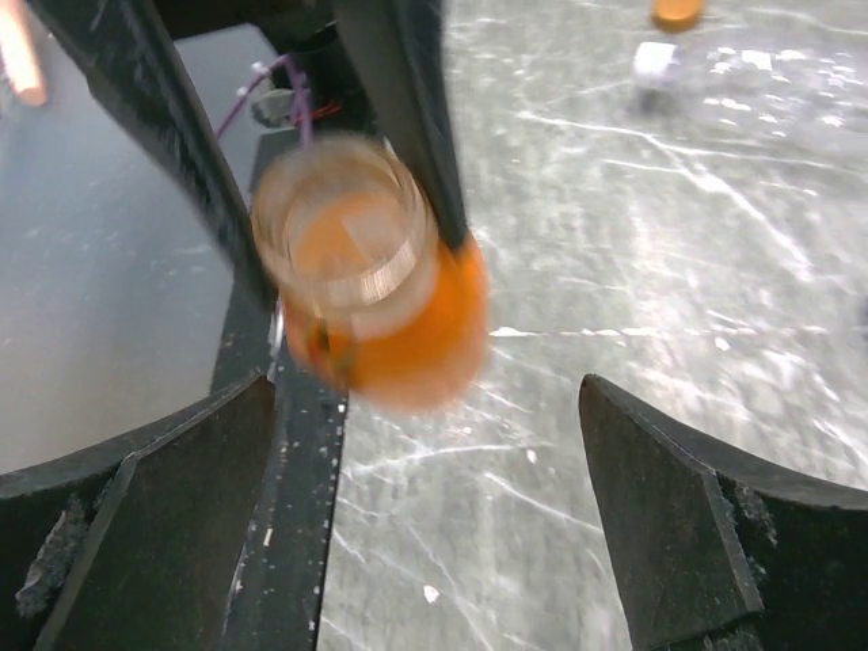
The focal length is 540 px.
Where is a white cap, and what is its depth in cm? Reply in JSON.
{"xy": [653, 60], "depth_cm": 38.3}
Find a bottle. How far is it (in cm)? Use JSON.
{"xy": [794, 88], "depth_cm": 39.3}
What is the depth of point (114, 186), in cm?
53.7
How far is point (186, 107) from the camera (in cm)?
9.8
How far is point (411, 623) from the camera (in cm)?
32.7
